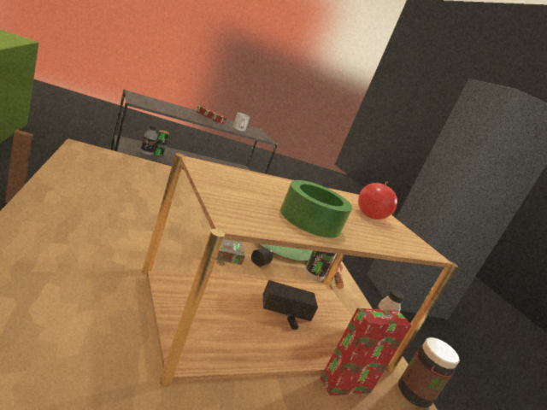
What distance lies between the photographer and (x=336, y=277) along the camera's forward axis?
3.408ft

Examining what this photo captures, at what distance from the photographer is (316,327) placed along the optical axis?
83.2 centimetres

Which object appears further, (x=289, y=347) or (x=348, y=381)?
(x=289, y=347)

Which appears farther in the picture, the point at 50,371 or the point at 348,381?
the point at 348,381

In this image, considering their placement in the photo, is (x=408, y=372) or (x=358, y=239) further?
(x=408, y=372)

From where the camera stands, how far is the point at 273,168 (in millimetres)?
4786

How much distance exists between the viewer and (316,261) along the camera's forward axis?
3.326ft

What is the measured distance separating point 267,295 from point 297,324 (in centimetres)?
8.6

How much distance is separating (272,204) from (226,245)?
13.70 inches

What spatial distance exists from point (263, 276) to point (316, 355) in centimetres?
25.9

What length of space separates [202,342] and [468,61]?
4701mm

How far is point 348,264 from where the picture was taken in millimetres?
3063

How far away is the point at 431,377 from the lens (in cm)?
70.8

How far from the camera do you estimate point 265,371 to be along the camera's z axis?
666 millimetres

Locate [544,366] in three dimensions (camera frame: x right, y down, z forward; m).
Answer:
(1.845, 1.101, 2.700)

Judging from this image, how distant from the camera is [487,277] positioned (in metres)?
3.76

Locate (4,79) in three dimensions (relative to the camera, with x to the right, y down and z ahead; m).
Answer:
(-1.757, -0.818, 2.596)

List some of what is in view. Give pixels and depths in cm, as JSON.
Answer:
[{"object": "jar", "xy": [428, 372], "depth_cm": 70.9}, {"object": "box", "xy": [232, 252], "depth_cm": 95.3}]
